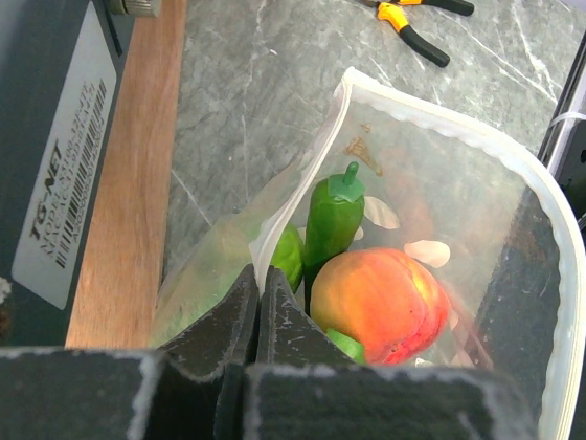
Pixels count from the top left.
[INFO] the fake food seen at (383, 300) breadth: 73 millimeters
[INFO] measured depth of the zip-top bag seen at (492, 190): 203 millimeters
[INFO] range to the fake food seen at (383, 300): 242 millimeters
